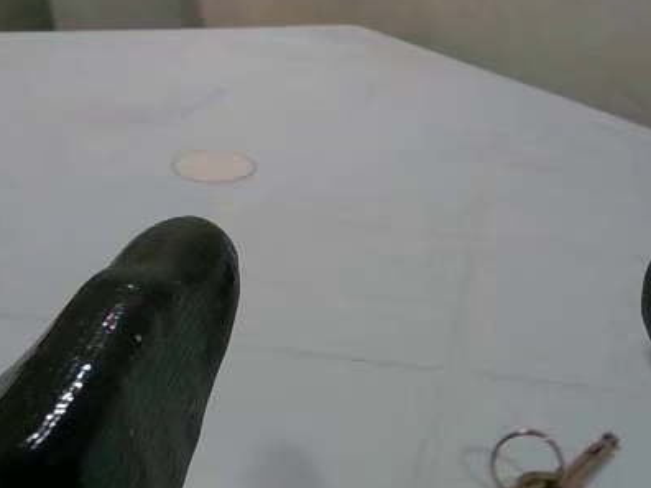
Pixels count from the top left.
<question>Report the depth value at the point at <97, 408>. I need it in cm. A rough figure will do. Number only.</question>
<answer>6</answer>
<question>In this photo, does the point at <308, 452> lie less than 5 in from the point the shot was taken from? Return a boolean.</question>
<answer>False</answer>
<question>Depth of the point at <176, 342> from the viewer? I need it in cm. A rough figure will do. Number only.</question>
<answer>8</answer>
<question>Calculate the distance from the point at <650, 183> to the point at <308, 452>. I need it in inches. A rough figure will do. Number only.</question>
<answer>14</answer>
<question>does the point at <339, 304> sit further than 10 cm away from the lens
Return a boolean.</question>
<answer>True</answer>
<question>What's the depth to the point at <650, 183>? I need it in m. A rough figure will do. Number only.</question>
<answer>0.47</answer>
